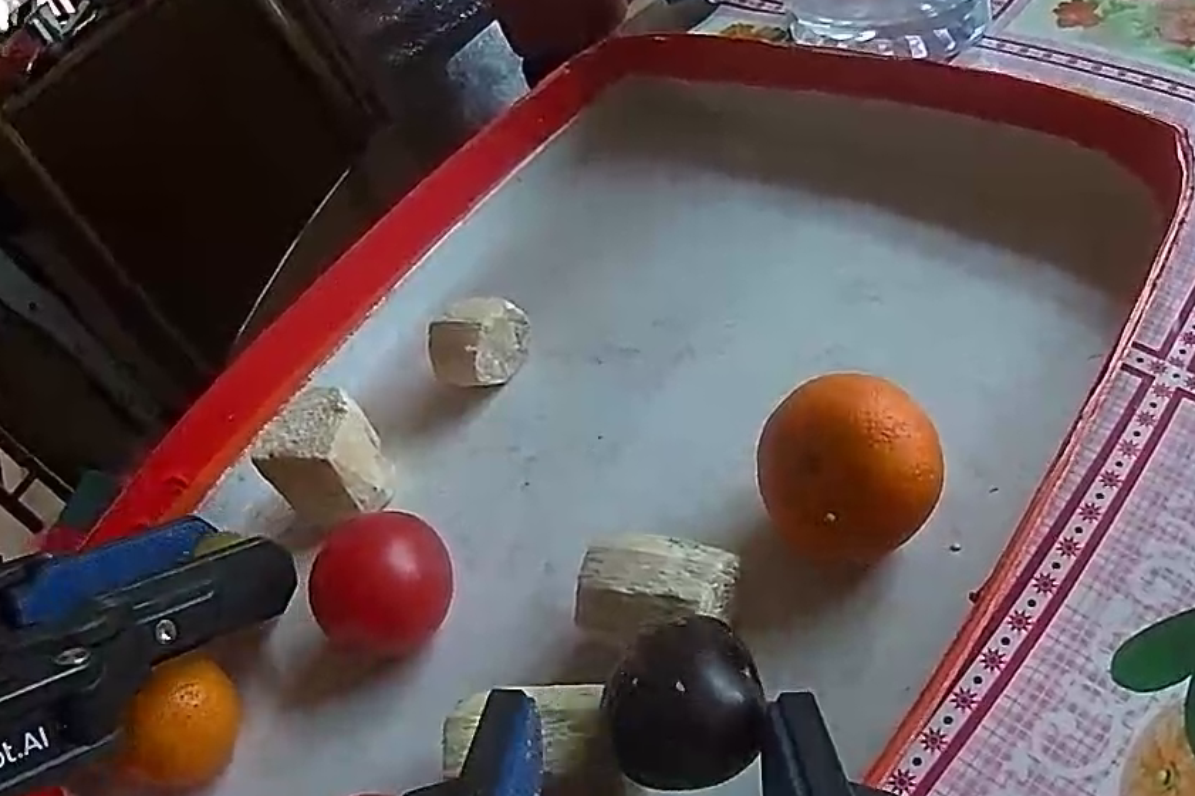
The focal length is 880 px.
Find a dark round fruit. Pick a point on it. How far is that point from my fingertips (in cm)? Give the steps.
Where the fingertips would meet: at (651, 732), depth ≈ 12.9 cm
Dark round fruit: at (688, 721), depth ≈ 12.4 cm
Ahead = object depth - fingertip depth = 12.4 - 12.9 = -0.5 cm
Right of the fingertips ≈ 0.5 cm
Down from the fingertips ≈ -0.3 cm
Distance = √(ahead² + right² + down²) = √((-0.5)² + 0.5² + (-0.3)²) = 0.8 cm
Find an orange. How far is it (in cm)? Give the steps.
Pixel: (846, 458)
Opposite edges: (849, 373), (849, 562)
Size in the image = 562 - 373 = 189 px
True size ≈ 3.4 cm
Distance from the camera = focal length × true size / size in the image = 880 × 3.4 / 189 = 15.8 cm
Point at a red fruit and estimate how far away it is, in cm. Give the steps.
Pixel: (380, 587)
Opposite edges: (380, 512), (380, 654)
Size in the image = 654 - 512 = 142 px
True size ≈ 3.0 cm
Distance from the camera = focal length × true size / size in the image = 880 × 3.0 / 142 = 18.6 cm
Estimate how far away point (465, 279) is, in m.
0.27
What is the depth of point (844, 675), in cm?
15.6
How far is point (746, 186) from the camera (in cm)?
24.7
